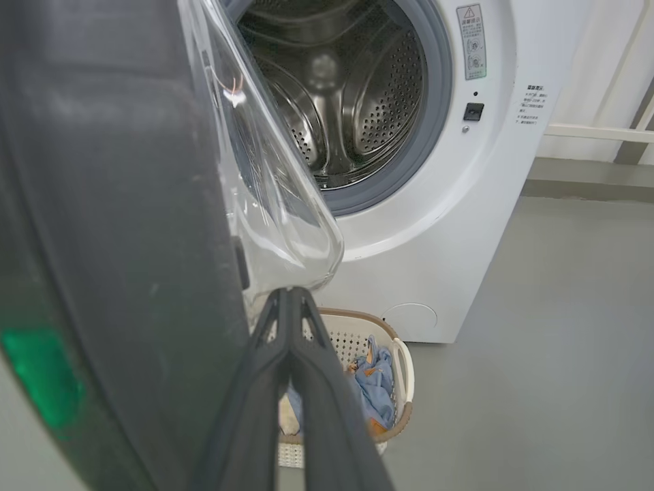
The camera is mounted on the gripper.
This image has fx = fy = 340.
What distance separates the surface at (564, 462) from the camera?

About 52.6 cm

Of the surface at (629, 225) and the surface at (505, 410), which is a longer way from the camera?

The surface at (629, 225)

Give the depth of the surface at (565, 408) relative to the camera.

About 59.8 cm

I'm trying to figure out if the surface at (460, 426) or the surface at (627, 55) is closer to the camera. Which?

The surface at (460, 426)

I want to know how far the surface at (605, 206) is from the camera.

About 120.1 cm

